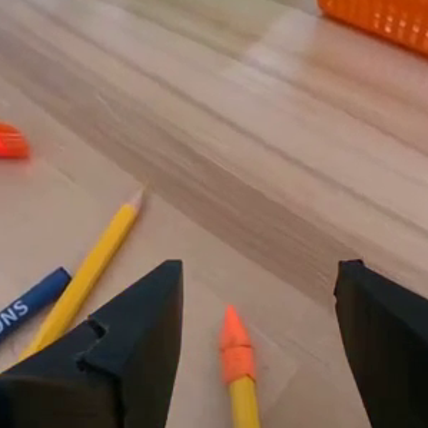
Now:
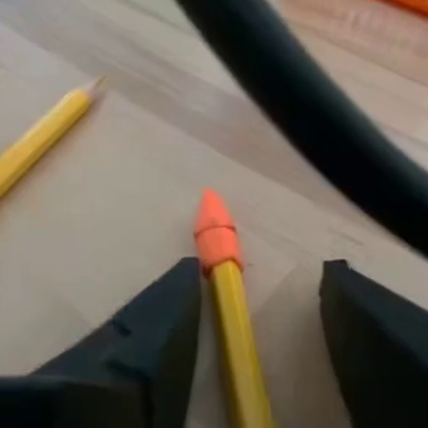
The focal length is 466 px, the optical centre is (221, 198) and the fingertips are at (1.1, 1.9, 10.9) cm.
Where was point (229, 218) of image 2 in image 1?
[246, 334]
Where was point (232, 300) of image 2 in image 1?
[245, 412]
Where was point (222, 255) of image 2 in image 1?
[239, 372]
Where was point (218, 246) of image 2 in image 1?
[236, 364]
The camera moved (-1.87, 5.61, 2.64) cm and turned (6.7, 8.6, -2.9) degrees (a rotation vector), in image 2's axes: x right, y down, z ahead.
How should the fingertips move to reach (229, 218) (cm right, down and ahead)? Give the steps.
In image 1: (246, 334)
Lens distortion: small
With the camera's turn undone = (246, 334) rotated by (-6.7, -8.6, 2.9) degrees = (167, 396)
Shift in y = 396 − 218 = 178 px
Pixels from centre = 396 − 198 = 198 px
Depth = (focal length × move down − pixels from centre × move ahead) / shift = (466 × 5.61 − 198 × 2.64) / 178 = (2614.26 − 522.72) / 178 = 2091.54 / 178 = 11.8 cm
Right of the camera = (x − centre x) × depth / focal length = (229 − 221) × 11.8 / 466 = 0.2 cm
Down from the camera = (y − centre y) × depth / focal length = (218 − 198) × 11.8 / 466 = 0.5 cm
Offset = (right, down, depth) − fingertips = (0.2, 0.5, 11.8) − (1.1, 1.9, 10.9) = (-0.9, -1.4, 0.9) cm
Is that point where the fingertips would close? maybe
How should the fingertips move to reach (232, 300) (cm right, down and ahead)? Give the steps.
In image 1: (245, 412)
Lens distortion: small
With the camera's turn undone = (245, 412) rotated by (-6.7, -8.6, 2.9) degrees = (161, 483)
Shift in y = 483 − 300 = 183 px
Pixels from centre = 483 − 198 = 285 px
Depth = (focal length × move down − pixels from centre × move ahead) / shift = (466 × 5.61 − 285 × 2.64) / 183 = (2614.26 − 752.4) / 183 = 1861.86 / 183 = 10.2 cm
Right of the camera = (x − centre x) × depth / focal length = (232 − 221) × 10.2 / 466 = 0.2 cm
Down from the camera = (y − centre y) × depth / focal length = (300 − 198) × 10.2 / 466 = 2.2 cm
Offset = (right, down, depth) − fingertips = (0.2, 2.2, 10.2) − (1.1, 1.9, 10.9) = (-0.9, 0.3, -0.7) cm
Is that point where the fingertips would close? yes
